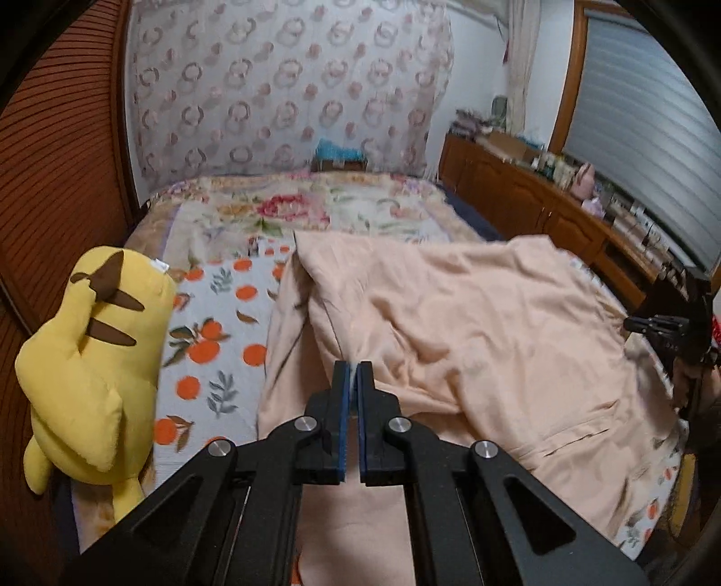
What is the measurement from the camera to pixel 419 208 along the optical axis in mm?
1103

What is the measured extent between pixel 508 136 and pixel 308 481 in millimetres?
2006

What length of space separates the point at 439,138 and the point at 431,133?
93mm

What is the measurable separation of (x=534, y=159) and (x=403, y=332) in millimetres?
1878

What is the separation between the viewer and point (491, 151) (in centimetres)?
148.3

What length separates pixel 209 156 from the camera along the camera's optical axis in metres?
1.476

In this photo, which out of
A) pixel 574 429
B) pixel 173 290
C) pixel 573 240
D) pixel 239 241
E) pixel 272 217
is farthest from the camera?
pixel 573 240

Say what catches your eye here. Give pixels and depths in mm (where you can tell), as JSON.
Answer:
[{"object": "peach-coloured garment", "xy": [473, 334], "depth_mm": 210}, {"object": "floral blanket", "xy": [306, 211], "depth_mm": 935}, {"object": "yellow plush toy", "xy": [90, 360]}, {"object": "orange-print sheet", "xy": [216, 324], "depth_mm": 213}, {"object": "wooden wardrobe", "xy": [53, 180]}, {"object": "wooden sideboard", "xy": [554, 216], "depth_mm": 1149}]

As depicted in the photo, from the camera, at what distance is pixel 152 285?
0.358 m

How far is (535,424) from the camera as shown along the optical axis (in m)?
0.166

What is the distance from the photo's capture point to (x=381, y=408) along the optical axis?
3.49 inches

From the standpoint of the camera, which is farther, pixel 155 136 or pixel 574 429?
pixel 155 136

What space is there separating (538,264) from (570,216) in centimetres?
119.1

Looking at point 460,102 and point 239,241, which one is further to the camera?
point 460,102

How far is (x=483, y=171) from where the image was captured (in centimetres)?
158.9

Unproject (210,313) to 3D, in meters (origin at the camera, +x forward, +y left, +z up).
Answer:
(0.220, 0.124, -0.009)

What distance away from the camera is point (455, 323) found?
0.216 m

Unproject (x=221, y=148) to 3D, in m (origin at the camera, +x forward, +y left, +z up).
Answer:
(1.476, 0.864, 1.010)
